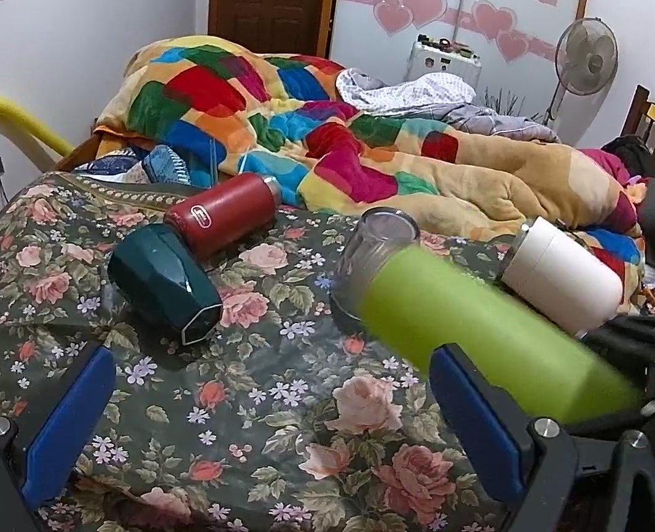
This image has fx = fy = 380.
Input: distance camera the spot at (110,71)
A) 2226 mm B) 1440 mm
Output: B
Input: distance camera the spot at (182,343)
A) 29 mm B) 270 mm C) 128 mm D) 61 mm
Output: B
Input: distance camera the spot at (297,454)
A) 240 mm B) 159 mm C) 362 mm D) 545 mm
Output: A
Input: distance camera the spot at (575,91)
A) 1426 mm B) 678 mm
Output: A
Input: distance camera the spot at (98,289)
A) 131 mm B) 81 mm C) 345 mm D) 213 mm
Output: C
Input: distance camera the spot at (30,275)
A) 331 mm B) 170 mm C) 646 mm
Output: A
